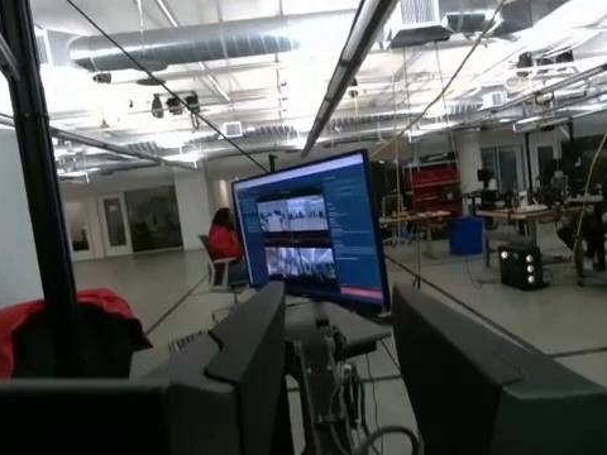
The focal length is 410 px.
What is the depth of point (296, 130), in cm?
592.6
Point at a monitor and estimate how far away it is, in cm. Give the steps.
Location: (306, 215)
Endpoints: (298, 166), (319, 299)
Apparent size = sqrt((319 - 298)**2 + (299 - 166)**2) = 135 px
Real size ~ 41.9 cm
Distance = focal length * real size / apparent size = 410 * 41.9 / 135 = 127.3 cm
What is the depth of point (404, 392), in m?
2.86
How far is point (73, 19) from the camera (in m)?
3.35
